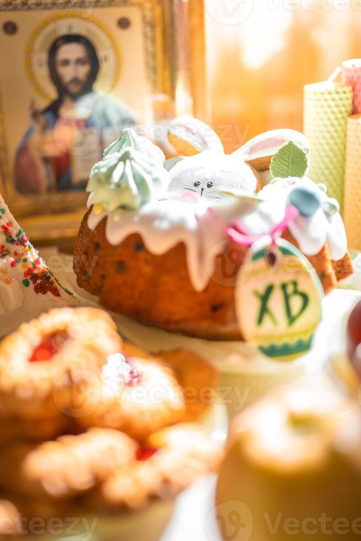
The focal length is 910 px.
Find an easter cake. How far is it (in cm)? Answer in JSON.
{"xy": [200, 229], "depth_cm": 58.9}
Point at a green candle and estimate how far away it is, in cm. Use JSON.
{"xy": [328, 132], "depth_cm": 83.7}
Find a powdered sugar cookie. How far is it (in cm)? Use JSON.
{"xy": [131, 394], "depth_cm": 53.8}
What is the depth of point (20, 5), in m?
0.874
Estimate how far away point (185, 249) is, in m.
0.591
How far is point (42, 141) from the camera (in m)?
0.916
